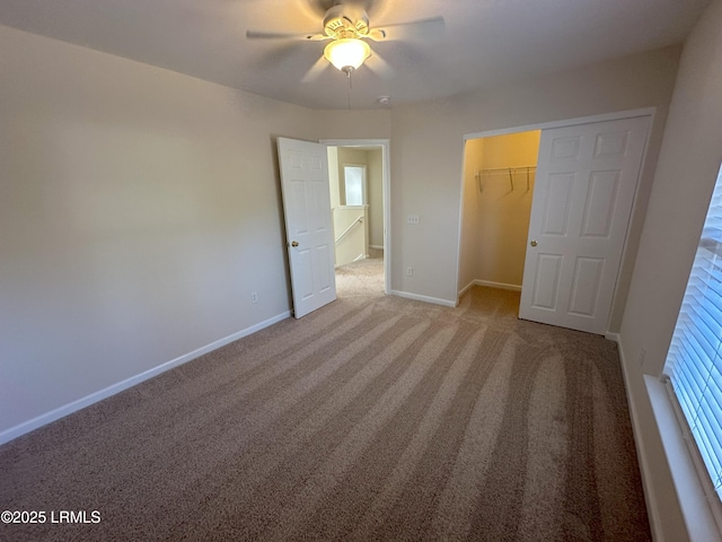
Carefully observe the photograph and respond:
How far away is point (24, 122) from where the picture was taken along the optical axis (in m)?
1.70

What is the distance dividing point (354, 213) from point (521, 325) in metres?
4.55

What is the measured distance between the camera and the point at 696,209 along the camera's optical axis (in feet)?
4.63

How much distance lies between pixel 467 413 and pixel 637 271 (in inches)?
74.5

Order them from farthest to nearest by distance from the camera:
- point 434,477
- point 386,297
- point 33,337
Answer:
1. point 386,297
2. point 33,337
3. point 434,477

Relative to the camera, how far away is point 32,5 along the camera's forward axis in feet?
4.71

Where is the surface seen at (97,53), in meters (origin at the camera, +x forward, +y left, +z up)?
(1.90, 1.76, 1.45)

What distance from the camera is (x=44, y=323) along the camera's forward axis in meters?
1.87

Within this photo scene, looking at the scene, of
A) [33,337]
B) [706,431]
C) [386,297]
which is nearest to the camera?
[706,431]

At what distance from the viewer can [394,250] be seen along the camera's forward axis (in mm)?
3963

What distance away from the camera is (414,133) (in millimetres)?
3432

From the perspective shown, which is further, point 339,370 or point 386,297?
point 386,297

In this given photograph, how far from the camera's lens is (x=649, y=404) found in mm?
1485

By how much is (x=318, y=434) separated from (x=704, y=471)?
1697mm

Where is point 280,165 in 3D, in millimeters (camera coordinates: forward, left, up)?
(3014, 851, 1113)

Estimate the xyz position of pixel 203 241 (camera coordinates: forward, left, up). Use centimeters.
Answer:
(262, 145, 27)

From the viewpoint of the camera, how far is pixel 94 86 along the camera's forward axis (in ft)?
6.30

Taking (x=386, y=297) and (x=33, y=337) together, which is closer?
(x=33, y=337)

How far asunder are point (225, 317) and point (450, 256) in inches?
105

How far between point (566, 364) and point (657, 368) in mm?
843

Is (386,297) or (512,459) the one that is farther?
(386,297)

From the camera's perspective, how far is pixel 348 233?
661cm

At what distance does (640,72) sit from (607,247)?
1.39 meters
